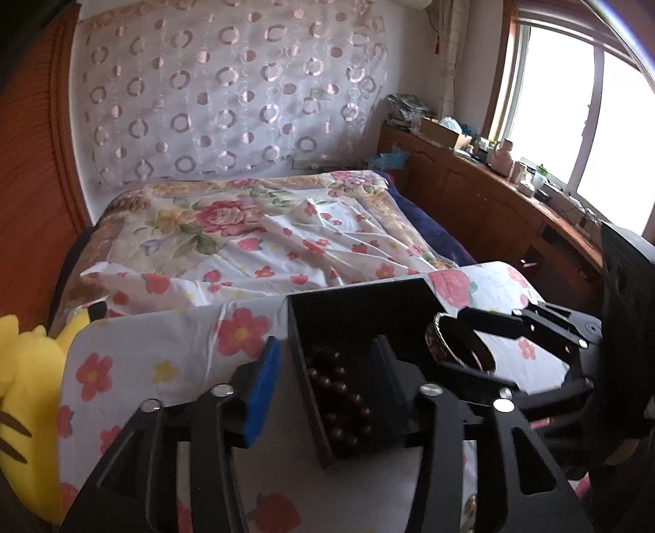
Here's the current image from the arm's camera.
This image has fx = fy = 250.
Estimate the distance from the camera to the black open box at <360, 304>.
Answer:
0.210 m
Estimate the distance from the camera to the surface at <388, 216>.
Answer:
0.983 m
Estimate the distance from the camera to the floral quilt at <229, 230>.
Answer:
0.788 m
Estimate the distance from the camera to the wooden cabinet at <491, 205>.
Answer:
1.148 m
